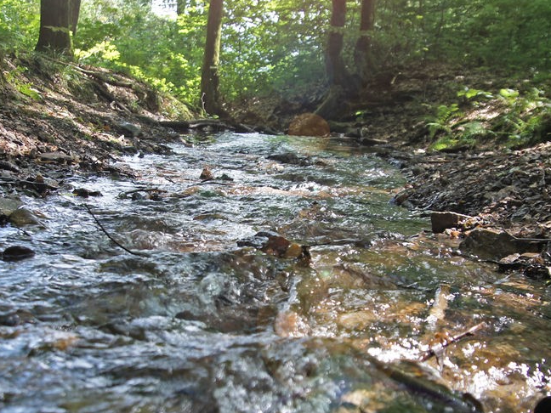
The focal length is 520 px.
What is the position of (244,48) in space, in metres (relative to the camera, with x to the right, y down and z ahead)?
(-1.08, -5.76, 18.95)

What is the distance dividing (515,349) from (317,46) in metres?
15.6

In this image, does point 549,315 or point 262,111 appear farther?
point 262,111

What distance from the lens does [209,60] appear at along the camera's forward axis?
15194mm

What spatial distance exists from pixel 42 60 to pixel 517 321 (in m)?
8.77

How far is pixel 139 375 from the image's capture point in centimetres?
191

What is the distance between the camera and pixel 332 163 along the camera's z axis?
8.08 m

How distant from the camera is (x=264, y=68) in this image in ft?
60.4

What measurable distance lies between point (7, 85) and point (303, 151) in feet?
15.3

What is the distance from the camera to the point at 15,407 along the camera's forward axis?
5.48 feet

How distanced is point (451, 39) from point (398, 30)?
1518mm

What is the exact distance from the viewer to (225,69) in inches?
722

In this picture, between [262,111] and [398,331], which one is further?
[262,111]

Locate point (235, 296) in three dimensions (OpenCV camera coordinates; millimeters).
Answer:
(-196, 463, 2729)

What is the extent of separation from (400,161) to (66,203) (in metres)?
5.57

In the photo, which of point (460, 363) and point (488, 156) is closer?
point (460, 363)

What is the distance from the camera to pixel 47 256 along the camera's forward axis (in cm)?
305

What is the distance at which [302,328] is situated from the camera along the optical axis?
94.6 inches

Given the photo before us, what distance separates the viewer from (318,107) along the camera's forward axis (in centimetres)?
1499

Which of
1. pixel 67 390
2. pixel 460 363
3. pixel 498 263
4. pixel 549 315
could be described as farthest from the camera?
pixel 498 263

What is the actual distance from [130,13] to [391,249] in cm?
2301

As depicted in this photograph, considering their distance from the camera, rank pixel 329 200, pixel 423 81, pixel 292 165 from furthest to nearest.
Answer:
1. pixel 423 81
2. pixel 292 165
3. pixel 329 200

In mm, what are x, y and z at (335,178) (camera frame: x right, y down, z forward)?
(810, -380, 6824)
